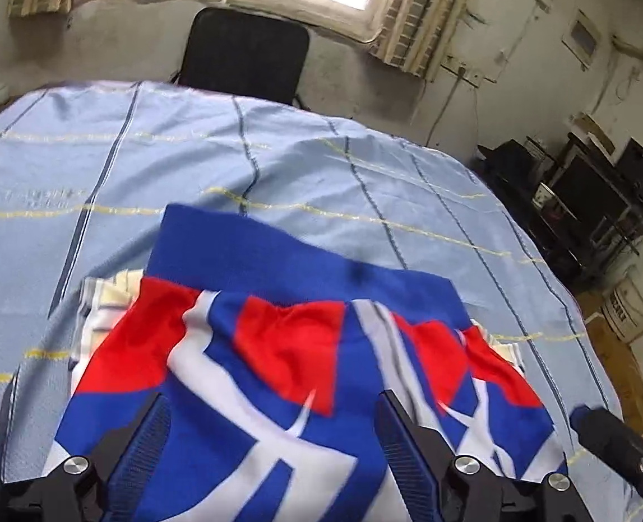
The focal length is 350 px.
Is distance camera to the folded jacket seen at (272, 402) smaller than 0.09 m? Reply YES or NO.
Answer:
NO
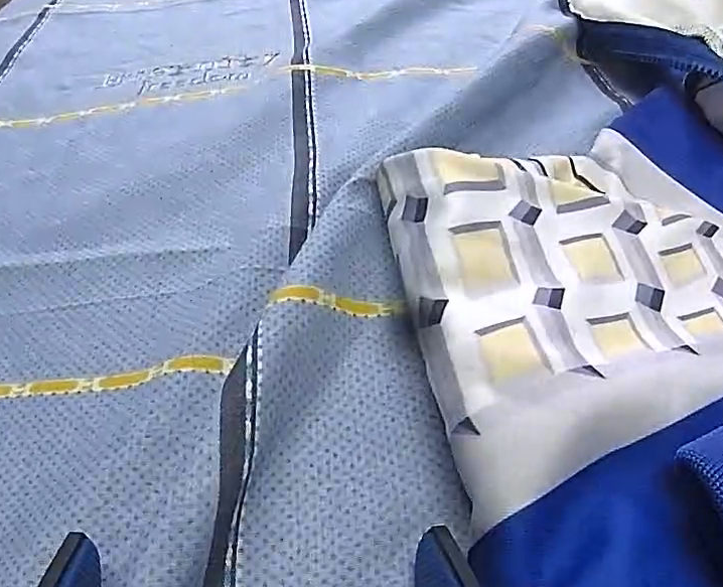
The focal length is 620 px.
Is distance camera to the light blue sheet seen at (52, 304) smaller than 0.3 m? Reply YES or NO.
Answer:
YES
